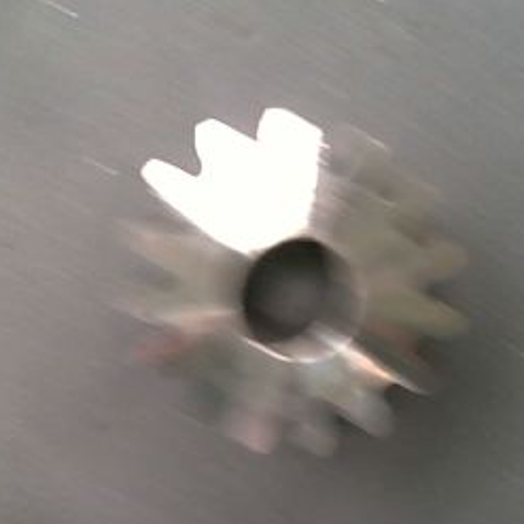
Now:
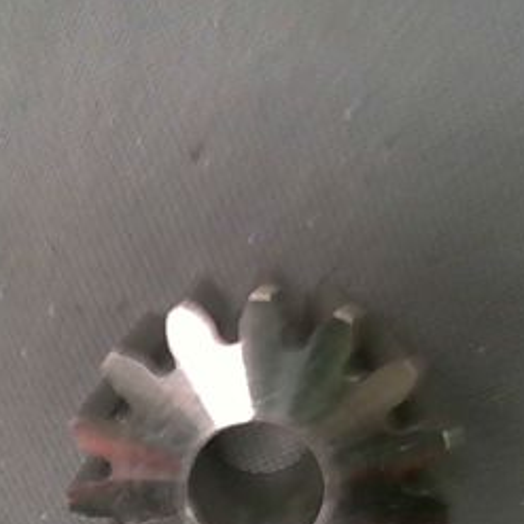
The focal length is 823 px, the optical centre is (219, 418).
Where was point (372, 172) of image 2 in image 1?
[398, 50]
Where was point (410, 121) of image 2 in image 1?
[432, 6]
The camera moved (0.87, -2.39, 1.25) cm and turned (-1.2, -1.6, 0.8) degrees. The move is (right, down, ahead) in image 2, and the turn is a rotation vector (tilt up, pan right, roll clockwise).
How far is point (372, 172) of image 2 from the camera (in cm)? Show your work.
Same point in image 1: (398, 50)
Lens distortion: small
Corrected for the turn = (398, 50) rotated by (1.2, 1.6, -0.8) degrees = (419, 24)
Shift in y = 24 - 172 = -148 px
Pixels from centre = 24 - 418 = -394 px
Depth = (focal length * move down - pixels from centre * move ahead) / shift = (823 * (-2.39) - (-394) * 1.25) / (-148) = (-1966.97 - (-492.5)) / (-148) = -1474.47 / (-148) = 10.0 cm
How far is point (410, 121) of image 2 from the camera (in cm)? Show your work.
Same point in image 1: (432, 6)
Lens distortion: too large to triangulate
Depth by eye ≈ 9.6 cm
